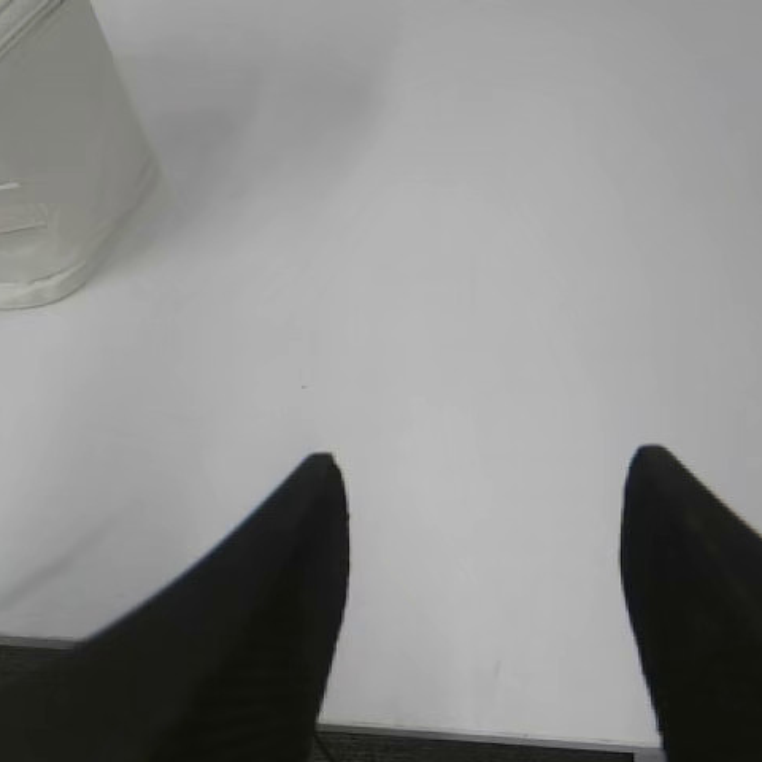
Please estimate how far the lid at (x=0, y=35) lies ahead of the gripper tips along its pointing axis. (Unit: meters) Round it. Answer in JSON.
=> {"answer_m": 0.26}
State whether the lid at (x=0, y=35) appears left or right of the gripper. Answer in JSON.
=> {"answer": "left"}
